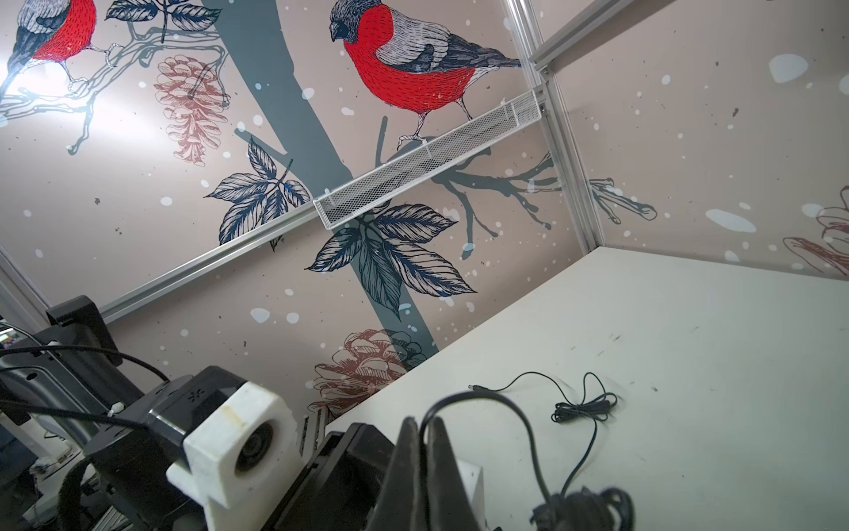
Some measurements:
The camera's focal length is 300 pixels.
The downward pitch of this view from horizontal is 15°.
